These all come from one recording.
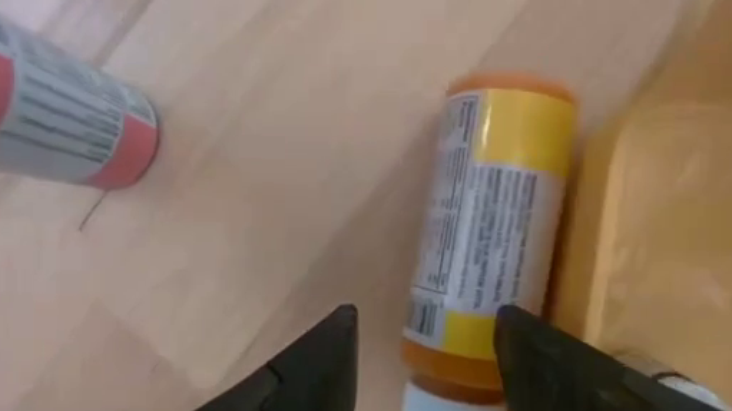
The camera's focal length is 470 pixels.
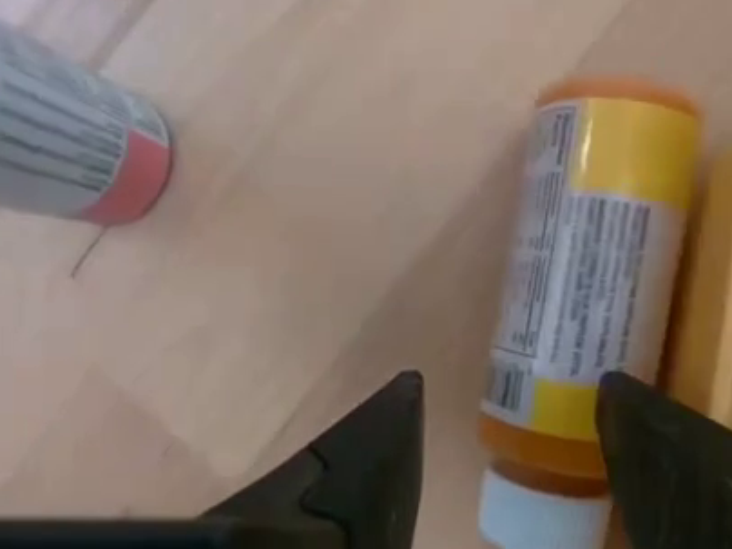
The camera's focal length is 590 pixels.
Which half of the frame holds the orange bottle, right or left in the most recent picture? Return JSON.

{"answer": "right"}

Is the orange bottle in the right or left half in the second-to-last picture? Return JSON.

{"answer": "right"}

